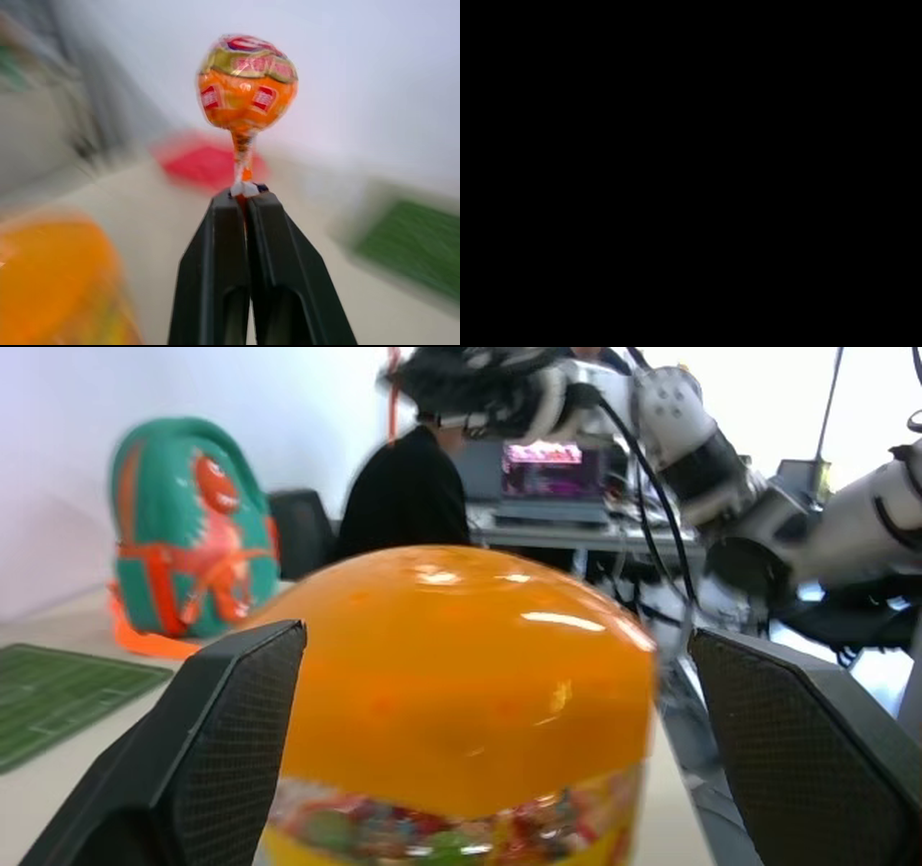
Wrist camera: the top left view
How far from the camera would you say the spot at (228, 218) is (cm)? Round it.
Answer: 7 cm
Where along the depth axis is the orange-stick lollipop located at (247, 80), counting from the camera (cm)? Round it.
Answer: 10 cm
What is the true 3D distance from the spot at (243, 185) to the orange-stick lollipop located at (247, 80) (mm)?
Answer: 36 mm
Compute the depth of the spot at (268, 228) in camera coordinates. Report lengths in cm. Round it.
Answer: 7 cm
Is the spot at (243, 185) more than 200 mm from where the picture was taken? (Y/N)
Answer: N
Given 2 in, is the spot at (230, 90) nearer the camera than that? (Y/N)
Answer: N
